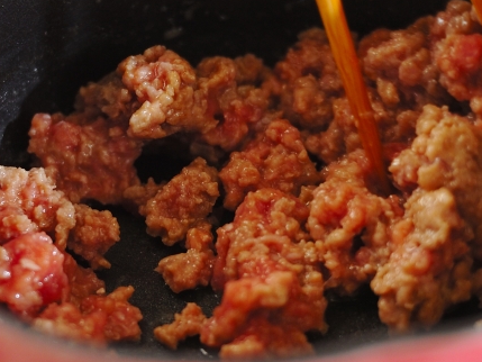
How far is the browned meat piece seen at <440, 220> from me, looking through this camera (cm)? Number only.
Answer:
29.9
